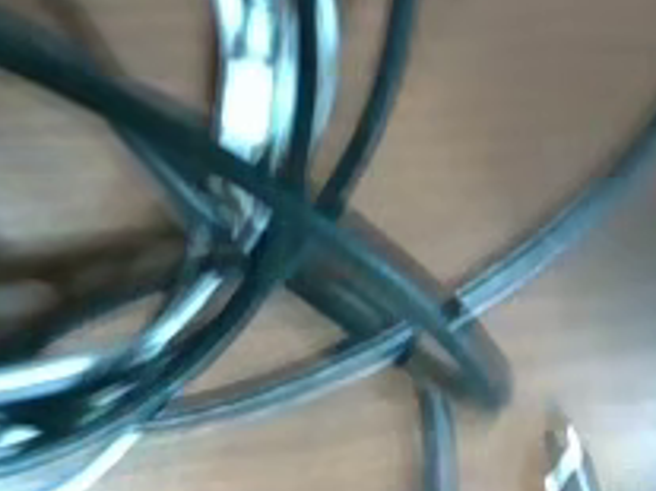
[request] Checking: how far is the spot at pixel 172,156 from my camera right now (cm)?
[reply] roughly 16.4 cm
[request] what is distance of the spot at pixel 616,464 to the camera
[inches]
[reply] roughly 10.5 in
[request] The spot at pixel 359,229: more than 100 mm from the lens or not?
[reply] yep
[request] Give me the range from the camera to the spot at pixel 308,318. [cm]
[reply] roughly 20.1 cm
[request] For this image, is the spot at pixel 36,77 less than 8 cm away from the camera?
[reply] nope
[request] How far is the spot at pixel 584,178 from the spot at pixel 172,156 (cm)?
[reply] roughly 10.4 cm
